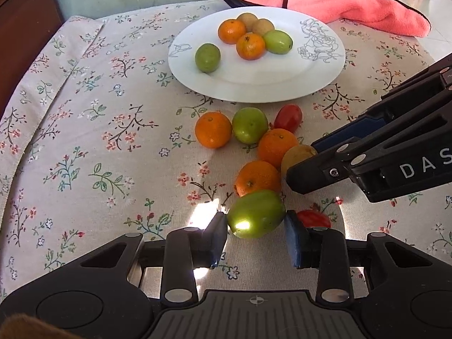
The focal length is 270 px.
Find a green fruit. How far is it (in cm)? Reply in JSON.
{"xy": [256, 213], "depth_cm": 14.4}
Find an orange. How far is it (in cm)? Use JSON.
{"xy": [212, 127], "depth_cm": 20.8}
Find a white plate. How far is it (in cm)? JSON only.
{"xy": [315, 60], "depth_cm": 28.4}
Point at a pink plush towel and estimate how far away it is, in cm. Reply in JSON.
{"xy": [377, 11], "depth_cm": 34.8}
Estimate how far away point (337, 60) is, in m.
0.275
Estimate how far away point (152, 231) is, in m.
0.181
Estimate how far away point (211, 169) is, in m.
0.213
